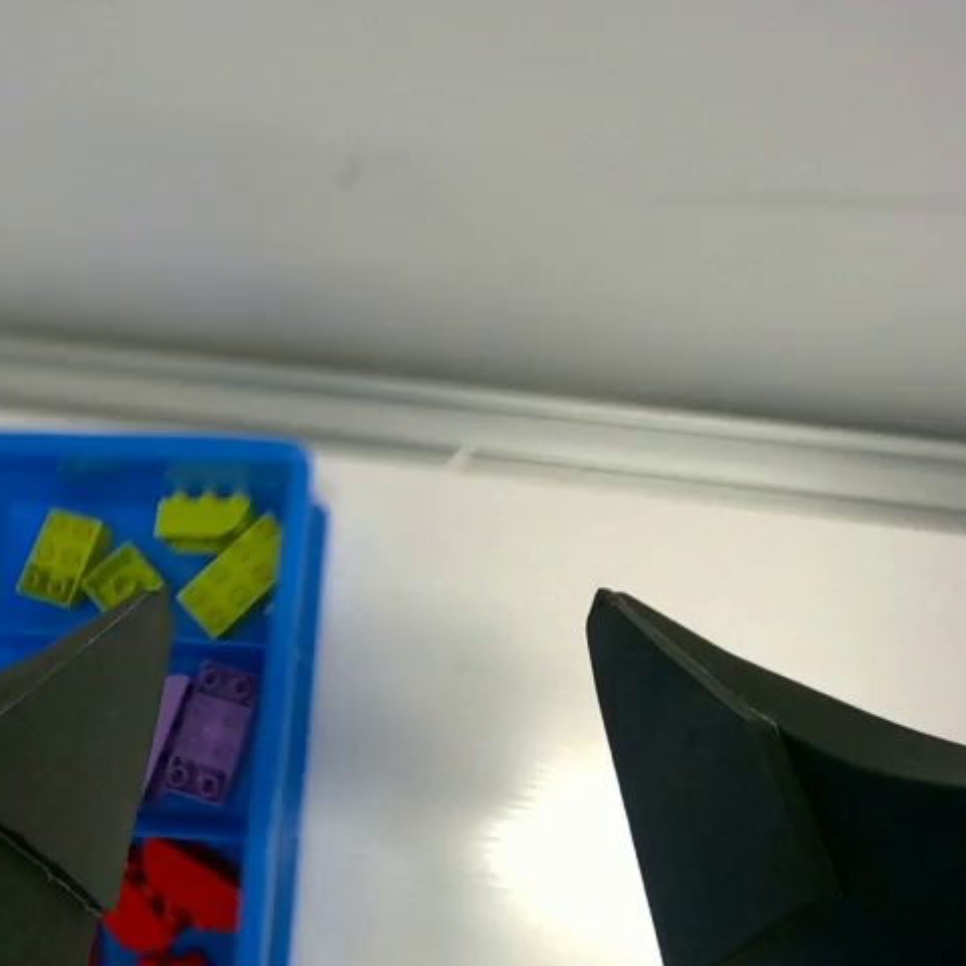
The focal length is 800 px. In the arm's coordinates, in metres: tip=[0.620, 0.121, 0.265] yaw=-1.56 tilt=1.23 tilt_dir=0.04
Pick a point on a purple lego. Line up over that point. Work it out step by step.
Purple lego: pixel (206, 753)
Going straight down, the gripper lands at: (429, 731)
Gap right in the image ≈ -0.106 m
Gap up in the image ≈ -0.011 m
Image right, in the arm's axes = (cos(yaw), sin(yaw)) = (cos(-1.56), sin(-1.56)) = (0.011, -1.000)
Image up, in the arm's axes = (-sin(yaw), cos(yaw)) = (1.000, 0.011)
Move = gap right · image right + gap up · image up = -0.106 · (0.011, -1.000) + (-0.011) · (1.000, 0.011) = (-0.012, 0.106) m
Target = tip + move = (0.620, 0.121) + (-0.012, 0.106) = (0.608, 0.227) m
Distance to move = √((-0.012)² + 0.106²) = 0.107 m
Lined up before moving (within 0.02 m)? 0.107 ≥ 0.02, so no
